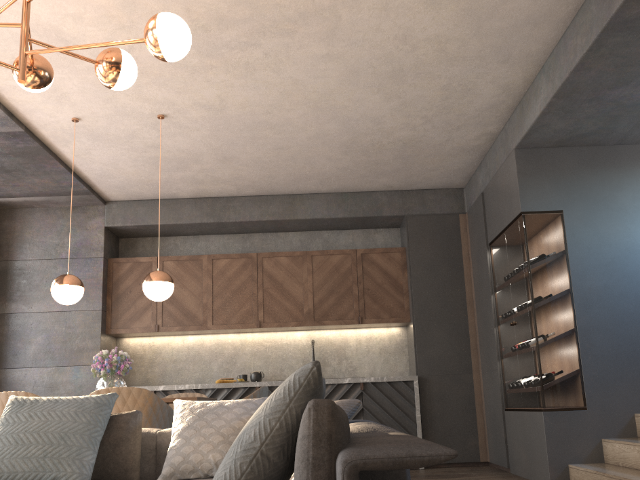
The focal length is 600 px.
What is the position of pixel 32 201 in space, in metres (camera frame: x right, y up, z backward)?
(-3.16, 0.42, -6.66)

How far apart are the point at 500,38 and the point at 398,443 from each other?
3505 millimetres

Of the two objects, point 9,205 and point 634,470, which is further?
point 9,205

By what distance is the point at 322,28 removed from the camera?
3.97 metres

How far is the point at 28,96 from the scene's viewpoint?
4.64 m

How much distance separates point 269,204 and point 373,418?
2630mm

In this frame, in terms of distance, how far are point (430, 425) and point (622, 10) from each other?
13.9ft

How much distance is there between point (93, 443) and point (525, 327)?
142 inches

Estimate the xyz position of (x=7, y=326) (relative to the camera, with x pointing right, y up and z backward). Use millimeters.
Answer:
(-3410, -942, -6489)

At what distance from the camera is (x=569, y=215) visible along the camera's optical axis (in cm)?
499

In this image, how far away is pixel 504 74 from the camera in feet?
15.1

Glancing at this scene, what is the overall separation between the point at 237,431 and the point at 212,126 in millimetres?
3183

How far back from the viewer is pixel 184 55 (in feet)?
8.37

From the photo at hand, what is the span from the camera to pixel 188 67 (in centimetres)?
434

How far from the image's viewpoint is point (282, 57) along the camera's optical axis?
428 centimetres

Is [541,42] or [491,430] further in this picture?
[491,430]

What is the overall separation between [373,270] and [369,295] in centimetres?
29

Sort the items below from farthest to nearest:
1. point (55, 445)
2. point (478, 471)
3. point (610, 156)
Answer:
point (478, 471), point (610, 156), point (55, 445)

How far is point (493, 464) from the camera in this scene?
5898mm

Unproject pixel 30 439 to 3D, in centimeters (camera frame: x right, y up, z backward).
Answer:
(-126, -87, -255)

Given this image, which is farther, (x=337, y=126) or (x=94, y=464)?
(x=337, y=126)

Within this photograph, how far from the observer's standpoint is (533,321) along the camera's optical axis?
15.7 ft

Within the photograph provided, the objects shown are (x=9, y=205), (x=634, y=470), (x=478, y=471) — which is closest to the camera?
(x=634, y=470)
